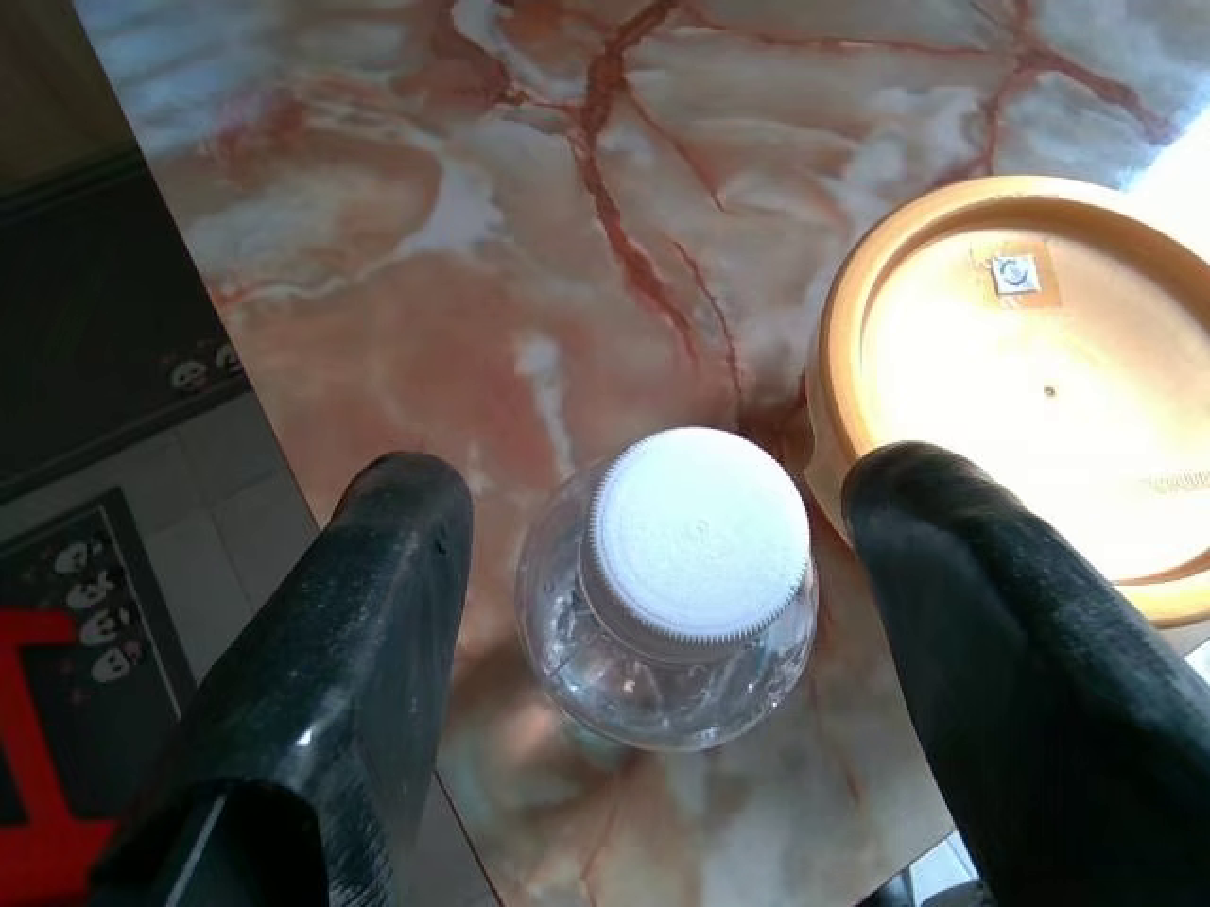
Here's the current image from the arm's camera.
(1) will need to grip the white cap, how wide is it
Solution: about 2.8cm
